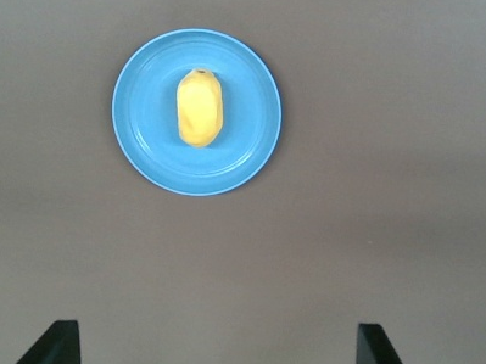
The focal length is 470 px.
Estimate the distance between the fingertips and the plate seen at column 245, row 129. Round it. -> Distance is 17 inches.
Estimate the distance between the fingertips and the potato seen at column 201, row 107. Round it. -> Distance is 15 inches.
